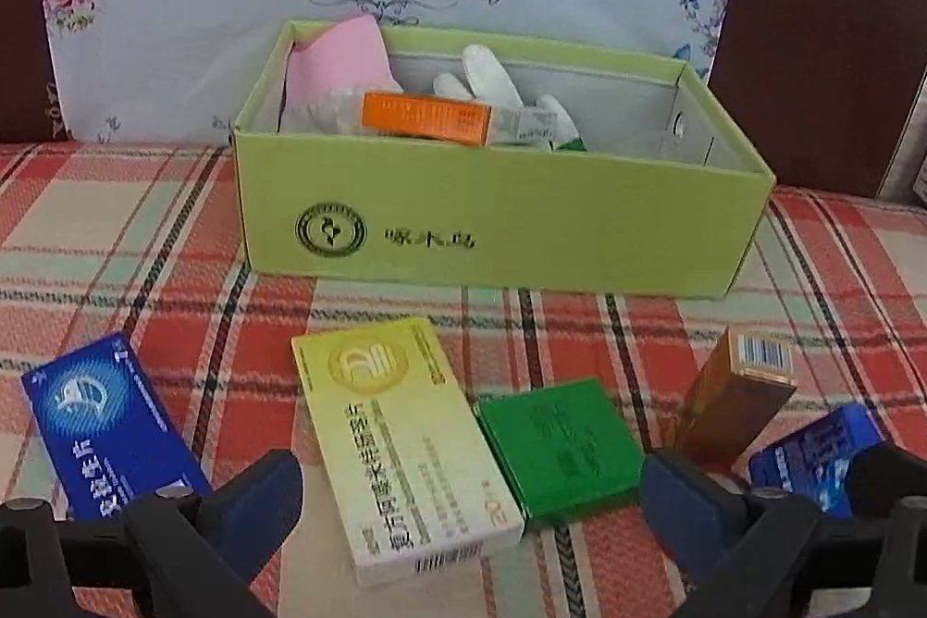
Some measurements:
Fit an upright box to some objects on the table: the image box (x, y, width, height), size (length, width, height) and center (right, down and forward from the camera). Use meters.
1. brown box: [671, 328, 125, 141]; [0.036, 0.018, 0.076]; [0.108, 0.046, 0.272] m

